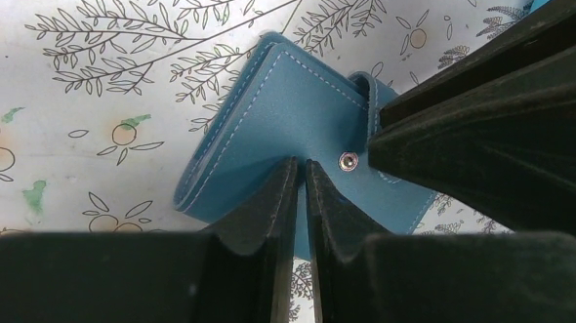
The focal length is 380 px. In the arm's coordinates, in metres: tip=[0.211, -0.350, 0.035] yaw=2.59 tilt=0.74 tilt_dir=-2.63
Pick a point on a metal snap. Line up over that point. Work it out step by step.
Metal snap: at (348, 162)
Spot straight below the gripper: (300, 167)
Offset right in the picture ≈ 0.020 m
Offset up in the picture ≈ 0.000 m
Picture right, in the arm's axes = (cos(yaw), sin(yaw)) = (cos(2.59), sin(2.59)) = (-0.852, 0.524)
Picture up, in the arm's axes = (-sin(yaw), cos(yaw)) = (-0.524, -0.852)
Move = offset right × picture right + offset up × picture up = 0.020 × (-0.852, 0.524) + 0.000 × (-0.524, -0.852) = (-0.017, 0.010) m
New position = tip + move = (0.211, -0.350) + (-0.017, 0.010) = (0.194, -0.340) m
Length of the move = √((-0.017)² + 0.010²) = 0.01972 m
Lined up before the move (within 0.02 m)? 0.01972 < 0.02, so yes
